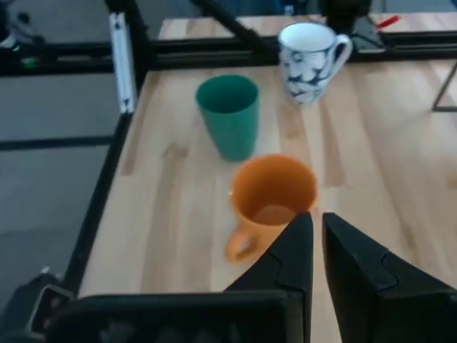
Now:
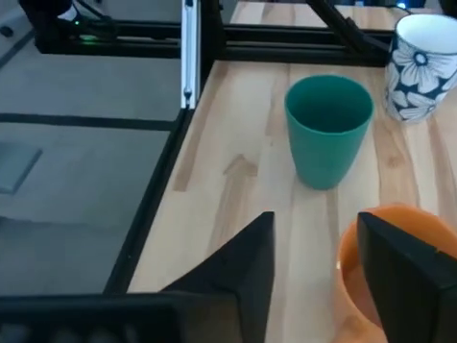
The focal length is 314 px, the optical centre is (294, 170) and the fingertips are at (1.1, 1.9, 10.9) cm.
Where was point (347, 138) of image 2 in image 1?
[243, 117]
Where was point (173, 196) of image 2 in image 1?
[122, 180]
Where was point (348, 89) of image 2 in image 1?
[241, 83]
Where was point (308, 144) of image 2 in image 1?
[218, 125]
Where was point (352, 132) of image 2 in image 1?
[245, 111]
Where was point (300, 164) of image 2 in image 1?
[216, 143]
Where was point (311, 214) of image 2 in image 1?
[230, 180]
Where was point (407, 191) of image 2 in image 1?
[301, 154]
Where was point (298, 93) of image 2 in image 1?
[206, 90]
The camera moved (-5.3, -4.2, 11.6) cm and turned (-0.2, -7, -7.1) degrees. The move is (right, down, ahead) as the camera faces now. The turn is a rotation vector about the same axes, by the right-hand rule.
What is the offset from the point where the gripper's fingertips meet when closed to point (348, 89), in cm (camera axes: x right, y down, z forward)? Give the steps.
Match in image 1: (241, 83)
Lens distortion: small
With the camera's turn undone = (241, 83) rotated by (0.2, 7, 7.1) degrees = (291, 79)
Shift in x = 291 - 348 = -57 px
Pixels from centre = 291 - 294 = -3 px
Depth = (focal length * move right - pixels from centre * move ahead) / shift = (314 * (-5.3) - (-3) * 11.6) / (-57) = (-1664.2 - (-34.8)) / (-57) = -1629.4 / (-57) = 28.6 cm
Right of the camera = (x - centre x) * depth / focal length = (348 - 294) * 28.6 / 314 = 4.9 cm
Down from the camera = (y - centre y) * depth / focal length = (89 - 170) * 28.6 / 314 = -7.4 cm
Offset = (right, down, depth) - fingertips = (4.9, -7.4, 28.6) - (1.1, 1.9, 10.9) = (3.8, -9.3, 17.7) cm
Between the fingers? no
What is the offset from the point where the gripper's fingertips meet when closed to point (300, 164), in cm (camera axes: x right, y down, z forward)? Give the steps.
Match in image 1: (216, 143)
Lens distortion: small
With the camera's turn undone = (216, 143) rotated by (0.2, 7, 7.1) degrees = (259, 136)
Shift in x = 259 - 300 = -41 px
Pixels from centre = 259 - 294 = -35 px
Depth = (focal length * move right - pixels from centre * move ahead) / shift = (314 * (-5.3) - (-35) * 11.6) / (-41) = (-1664.2 - (-406)) / (-41) = -1258.2 / (-41) = 30.7 cm
Right of the camera = (x - centre x) * depth / focal length = (300 - 294) * 30.7 / 314 = 0.6 cm
Down from the camera = (y - centre y) * depth / focal length = (164 - 170) * 30.7 / 314 = -0.6 cm
Offset = (right, down, depth) - fingertips = (0.6, -0.6, 30.7) - (1.1, 1.9, 10.9) = (-0.5, -2.5, 19.8) cm
Between the fingers? no
